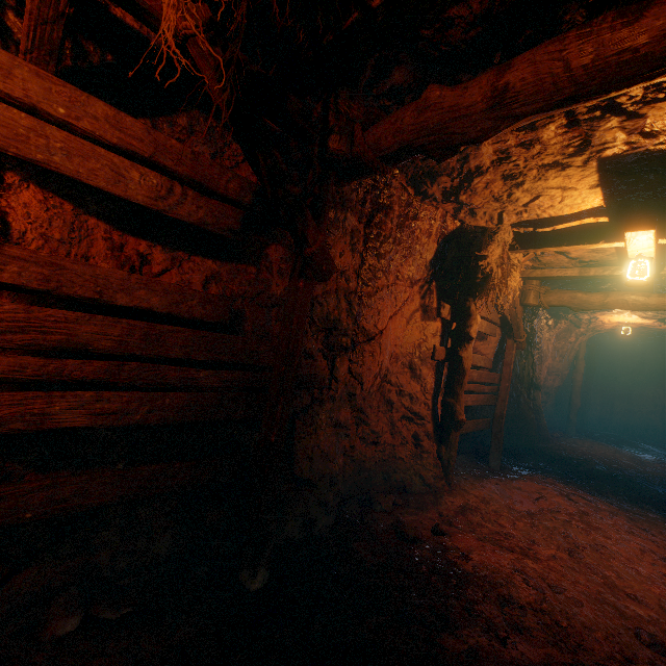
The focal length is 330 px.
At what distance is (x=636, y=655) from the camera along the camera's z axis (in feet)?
8.63

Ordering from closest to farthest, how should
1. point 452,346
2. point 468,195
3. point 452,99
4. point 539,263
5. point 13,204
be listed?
point 13,204 < point 452,99 < point 468,195 < point 452,346 < point 539,263

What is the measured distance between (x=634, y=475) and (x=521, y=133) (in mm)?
9593

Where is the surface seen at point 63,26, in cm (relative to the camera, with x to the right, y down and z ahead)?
(-144, -164, 178)

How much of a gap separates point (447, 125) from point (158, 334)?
2.49 m

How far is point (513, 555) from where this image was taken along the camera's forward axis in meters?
3.73

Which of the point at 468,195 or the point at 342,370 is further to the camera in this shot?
the point at 468,195

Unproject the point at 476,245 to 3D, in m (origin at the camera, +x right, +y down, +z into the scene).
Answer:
(2.34, -1.44, 5.44)

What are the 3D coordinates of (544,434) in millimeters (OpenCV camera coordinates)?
(7010, 3359, 11023)

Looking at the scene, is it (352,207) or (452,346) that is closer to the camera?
(352,207)

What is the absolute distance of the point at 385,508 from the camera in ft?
14.8

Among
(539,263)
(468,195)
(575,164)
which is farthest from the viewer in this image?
(539,263)

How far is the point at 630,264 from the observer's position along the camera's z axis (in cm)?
456

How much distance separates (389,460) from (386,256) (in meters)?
3.19

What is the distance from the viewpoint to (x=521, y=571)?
3.39 meters

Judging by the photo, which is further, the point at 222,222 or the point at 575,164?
the point at 575,164

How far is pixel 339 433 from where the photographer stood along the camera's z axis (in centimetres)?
452

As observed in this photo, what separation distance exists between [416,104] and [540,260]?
18.2 feet

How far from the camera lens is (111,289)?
2133 millimetres

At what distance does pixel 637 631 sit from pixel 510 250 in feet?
15.6

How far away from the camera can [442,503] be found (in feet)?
16.3

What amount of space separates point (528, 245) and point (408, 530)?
455cm

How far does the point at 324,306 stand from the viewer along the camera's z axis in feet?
12.8
